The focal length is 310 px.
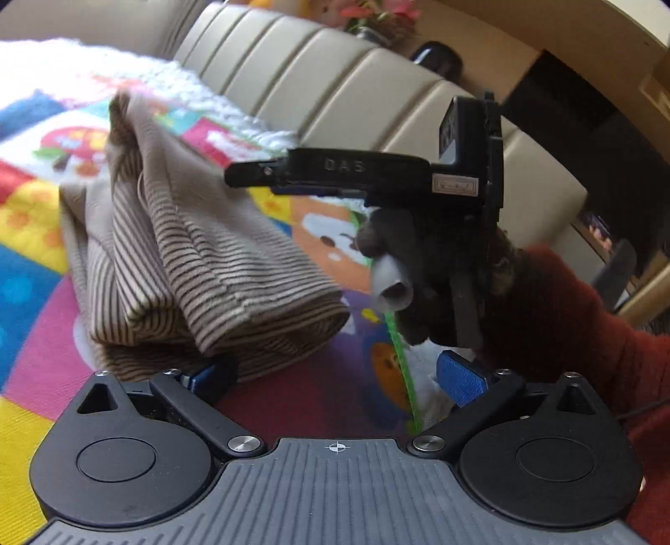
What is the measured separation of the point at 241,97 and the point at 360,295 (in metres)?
0.714

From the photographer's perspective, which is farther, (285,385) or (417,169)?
(285,385)

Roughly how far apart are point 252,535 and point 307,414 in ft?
0.509

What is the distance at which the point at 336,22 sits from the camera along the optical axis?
1.011 metres

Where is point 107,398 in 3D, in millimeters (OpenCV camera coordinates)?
(-73, 38, 73)

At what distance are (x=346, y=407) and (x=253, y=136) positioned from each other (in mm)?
564

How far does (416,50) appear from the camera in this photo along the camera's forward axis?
35.92 inches

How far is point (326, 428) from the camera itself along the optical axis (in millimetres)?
184

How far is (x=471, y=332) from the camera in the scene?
209 millimetres

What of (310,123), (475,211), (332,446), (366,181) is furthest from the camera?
(310,123)

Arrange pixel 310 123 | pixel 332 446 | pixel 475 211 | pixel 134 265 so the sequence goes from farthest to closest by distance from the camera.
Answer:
pixel 310 123 > pixel 475 211 > pixel 134 265 > pixel 332 446

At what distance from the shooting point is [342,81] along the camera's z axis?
1.944 feet

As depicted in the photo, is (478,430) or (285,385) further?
(285,385)

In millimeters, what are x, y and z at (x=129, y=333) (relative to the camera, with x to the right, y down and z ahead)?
(-92, 24, 114)

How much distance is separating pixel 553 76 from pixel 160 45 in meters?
2.058

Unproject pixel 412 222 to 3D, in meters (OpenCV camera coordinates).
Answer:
(0.049, -0.036, 0.200)

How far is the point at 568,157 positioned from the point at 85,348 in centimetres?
119.7

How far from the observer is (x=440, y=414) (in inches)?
10.44

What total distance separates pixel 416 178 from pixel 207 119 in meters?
0.507

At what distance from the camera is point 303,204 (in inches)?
17.01

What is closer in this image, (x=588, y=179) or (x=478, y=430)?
(x=478, y=430)

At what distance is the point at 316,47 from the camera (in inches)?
24.10

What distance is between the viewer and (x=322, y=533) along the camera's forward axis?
0.037 meters
